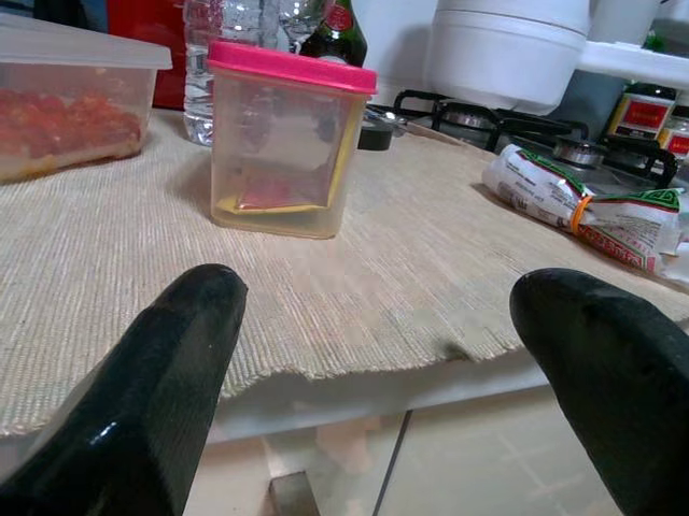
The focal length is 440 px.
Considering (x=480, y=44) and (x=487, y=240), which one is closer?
(x=487, y=240)

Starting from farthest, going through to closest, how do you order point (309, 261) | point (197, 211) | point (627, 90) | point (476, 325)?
point (627, 90) > point (197, 211) > point (309, 261) > point (476, 325)

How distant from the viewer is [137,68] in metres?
0.212

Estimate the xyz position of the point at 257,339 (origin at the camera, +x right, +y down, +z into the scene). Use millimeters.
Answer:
(-23, 24, 120)

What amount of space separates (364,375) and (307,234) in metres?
0.078

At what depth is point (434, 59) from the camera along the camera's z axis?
55.0cm

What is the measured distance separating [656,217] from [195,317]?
0.704 ft

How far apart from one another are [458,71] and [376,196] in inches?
13.78

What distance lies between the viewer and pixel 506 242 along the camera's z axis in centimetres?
21.8

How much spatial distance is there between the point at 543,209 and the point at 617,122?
0.515m

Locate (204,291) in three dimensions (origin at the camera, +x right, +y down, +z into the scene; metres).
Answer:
(-0.026, 0.008, 0.082)

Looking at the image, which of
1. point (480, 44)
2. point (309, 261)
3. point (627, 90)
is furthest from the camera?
point (627, 90)

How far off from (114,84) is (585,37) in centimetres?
53.5

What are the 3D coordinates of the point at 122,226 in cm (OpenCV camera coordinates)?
(-8.2, -0.9, 16.3)

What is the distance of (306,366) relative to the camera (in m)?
0.115

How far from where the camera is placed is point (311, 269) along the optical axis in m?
0.160

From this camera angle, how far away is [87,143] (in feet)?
0.673

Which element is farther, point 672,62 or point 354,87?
point 672,62

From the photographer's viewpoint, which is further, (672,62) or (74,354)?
(672,62)

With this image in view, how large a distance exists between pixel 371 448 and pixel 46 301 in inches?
5.38

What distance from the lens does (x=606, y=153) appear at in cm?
43.3

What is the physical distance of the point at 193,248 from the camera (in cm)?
15.7

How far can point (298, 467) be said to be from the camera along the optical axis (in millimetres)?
175
